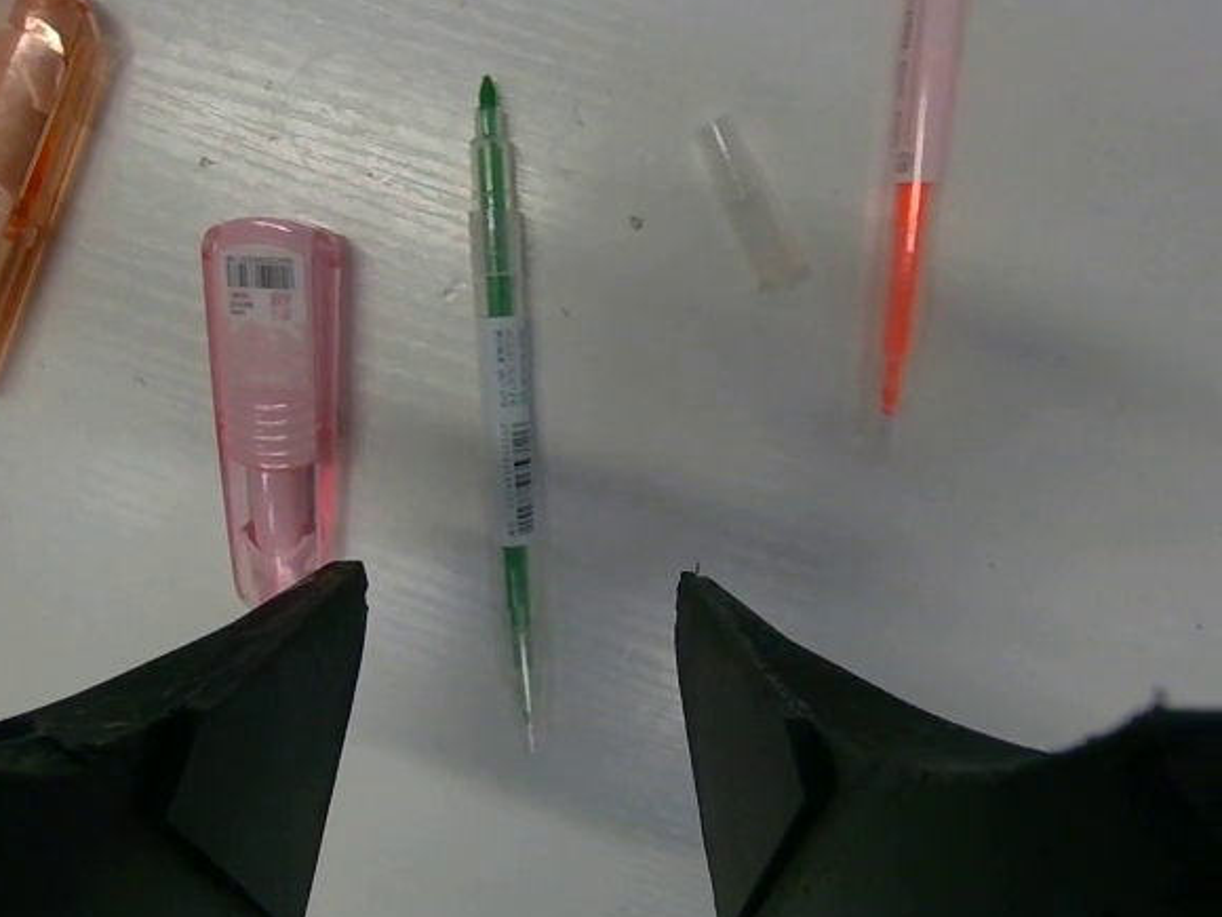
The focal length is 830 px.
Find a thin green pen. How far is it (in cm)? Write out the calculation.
Pixel: (510, 405)
Edge pixels: (485, 76), (532, 745)
Size in the image = √((532 − 485)² + (745 − 76)²) = 671 px
Physical size ≈ 14.7 cm
Distance = focal length × physical size / size in the image = 830 × 14.7 / 671 = 18.2 cm
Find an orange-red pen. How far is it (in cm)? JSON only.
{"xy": [909, 216], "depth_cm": 16.3}
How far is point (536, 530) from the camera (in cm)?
18.5
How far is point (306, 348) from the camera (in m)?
0.165
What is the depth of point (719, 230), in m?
0.167
